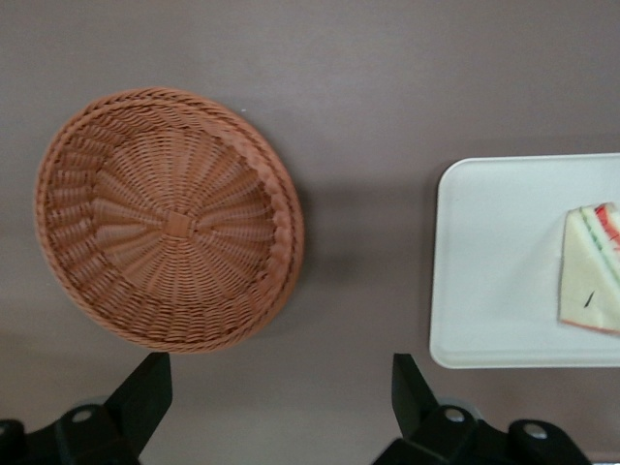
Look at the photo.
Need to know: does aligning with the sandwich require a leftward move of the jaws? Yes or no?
no

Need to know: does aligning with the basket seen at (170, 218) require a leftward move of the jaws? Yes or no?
yes

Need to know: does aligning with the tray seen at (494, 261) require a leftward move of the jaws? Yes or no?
no

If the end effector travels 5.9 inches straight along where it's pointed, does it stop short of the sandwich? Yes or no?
yes

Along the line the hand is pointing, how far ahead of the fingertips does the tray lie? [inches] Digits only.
11.1

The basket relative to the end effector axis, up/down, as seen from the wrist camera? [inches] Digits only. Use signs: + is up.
+1.1

